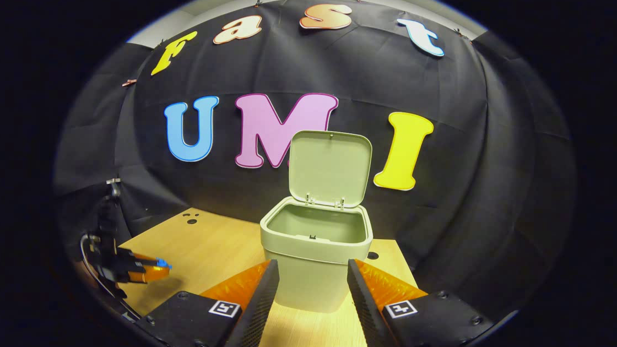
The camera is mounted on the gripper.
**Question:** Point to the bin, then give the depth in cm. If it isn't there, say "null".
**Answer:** (316, 254), 25 cm

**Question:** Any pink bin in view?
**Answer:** nope

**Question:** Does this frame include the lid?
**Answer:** yep

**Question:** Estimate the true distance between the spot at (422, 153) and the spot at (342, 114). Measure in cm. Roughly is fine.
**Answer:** 31

